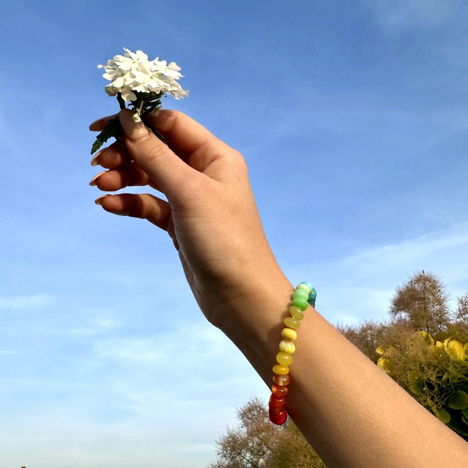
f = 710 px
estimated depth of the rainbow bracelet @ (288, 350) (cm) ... 30.8
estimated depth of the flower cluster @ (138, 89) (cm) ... 35.7
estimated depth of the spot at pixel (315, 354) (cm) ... 30.9
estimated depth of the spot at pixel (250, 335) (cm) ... 32.4
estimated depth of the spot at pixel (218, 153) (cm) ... 36.0
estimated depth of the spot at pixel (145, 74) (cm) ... 36.2
